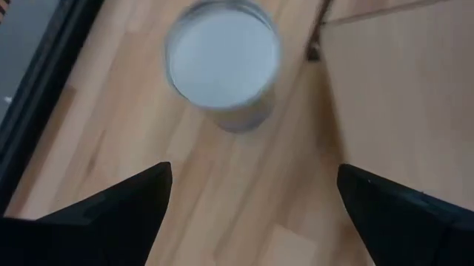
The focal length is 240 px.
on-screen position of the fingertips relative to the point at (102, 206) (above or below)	Above.
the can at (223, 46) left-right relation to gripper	Left.
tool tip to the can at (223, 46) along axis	0.045 m.
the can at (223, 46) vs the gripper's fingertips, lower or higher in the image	Higher.
